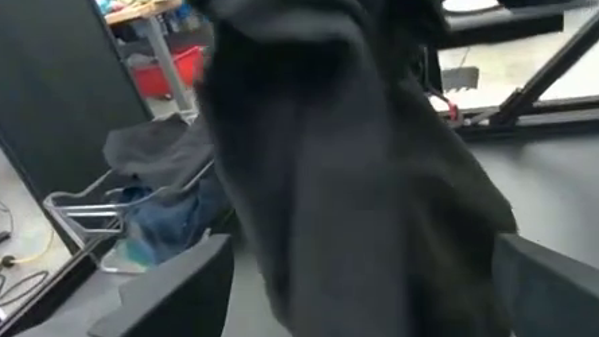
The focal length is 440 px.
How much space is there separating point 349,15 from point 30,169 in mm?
1729

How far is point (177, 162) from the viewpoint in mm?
576

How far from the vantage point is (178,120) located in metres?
0.687

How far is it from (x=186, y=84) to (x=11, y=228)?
145.3 cm

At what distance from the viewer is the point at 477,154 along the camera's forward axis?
1.783ft

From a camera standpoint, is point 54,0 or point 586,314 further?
point 54,0

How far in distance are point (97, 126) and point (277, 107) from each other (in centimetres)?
176.8

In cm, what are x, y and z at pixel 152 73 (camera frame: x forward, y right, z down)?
(308.3, -100.8, -65.6)

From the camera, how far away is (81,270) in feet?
1.818

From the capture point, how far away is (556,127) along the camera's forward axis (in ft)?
1.770

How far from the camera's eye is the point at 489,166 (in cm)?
51.2

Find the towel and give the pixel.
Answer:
(349, 159)

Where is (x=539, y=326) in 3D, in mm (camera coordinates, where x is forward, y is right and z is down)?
(84, 48, 32)

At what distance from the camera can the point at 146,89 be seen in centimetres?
315.6

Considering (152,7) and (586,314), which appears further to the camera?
(152,7)

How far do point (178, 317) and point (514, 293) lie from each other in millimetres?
71

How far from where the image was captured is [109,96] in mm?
1778

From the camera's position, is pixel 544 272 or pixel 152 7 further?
pixel 152 7
